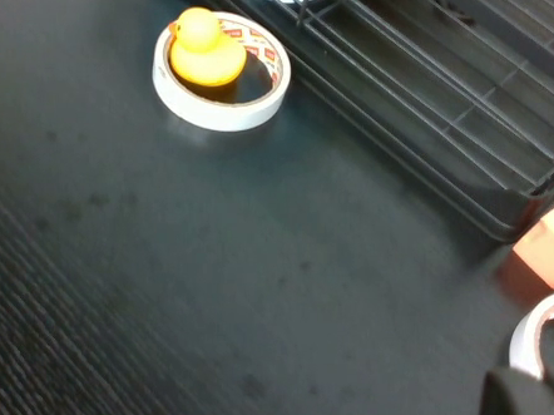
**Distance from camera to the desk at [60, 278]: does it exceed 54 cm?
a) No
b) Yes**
a

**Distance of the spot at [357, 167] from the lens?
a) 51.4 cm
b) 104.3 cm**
a

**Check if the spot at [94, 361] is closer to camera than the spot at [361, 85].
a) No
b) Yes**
b

